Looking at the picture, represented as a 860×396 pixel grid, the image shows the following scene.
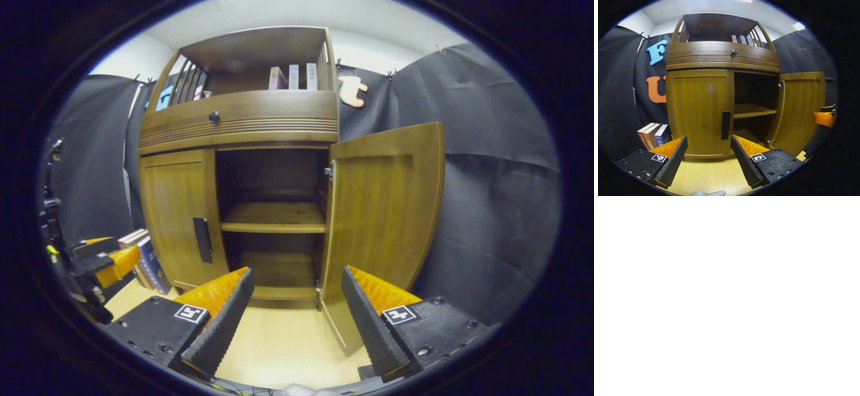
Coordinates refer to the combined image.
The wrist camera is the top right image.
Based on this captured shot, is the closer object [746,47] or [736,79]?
[746,47]

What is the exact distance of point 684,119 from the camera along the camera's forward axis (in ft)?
0.995

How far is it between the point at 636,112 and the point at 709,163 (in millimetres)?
831

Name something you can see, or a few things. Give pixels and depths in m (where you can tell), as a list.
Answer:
- round knob [733,52]: 0.313 m
- brown wooden shoe cabinet [723,57]: 0.318 m
- shelf [752,110]: 0.461 m
- light wooden floor [712,174]
- dark vertical handle [725,125]: 0.345 m

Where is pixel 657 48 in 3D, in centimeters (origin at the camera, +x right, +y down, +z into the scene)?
(-69.5, -61.1, 53.0)

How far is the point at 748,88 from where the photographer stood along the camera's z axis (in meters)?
0.725

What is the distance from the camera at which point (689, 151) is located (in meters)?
0.333

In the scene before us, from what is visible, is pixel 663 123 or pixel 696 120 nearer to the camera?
pixel 696 120

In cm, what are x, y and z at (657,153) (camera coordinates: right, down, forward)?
(-8.2, 8.0, 5.9)

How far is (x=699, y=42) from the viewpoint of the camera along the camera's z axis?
0.287 meters

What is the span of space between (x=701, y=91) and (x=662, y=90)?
586 mm

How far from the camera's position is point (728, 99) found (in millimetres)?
344

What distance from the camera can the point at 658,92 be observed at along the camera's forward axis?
60.8 centimetres

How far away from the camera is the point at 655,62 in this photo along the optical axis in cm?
55.5

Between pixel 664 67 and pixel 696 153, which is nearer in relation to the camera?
pixel 696 153

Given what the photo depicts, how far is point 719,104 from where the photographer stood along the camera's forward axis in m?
0.335

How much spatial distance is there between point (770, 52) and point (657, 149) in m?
0.583

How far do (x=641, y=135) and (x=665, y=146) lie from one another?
0.400 metres
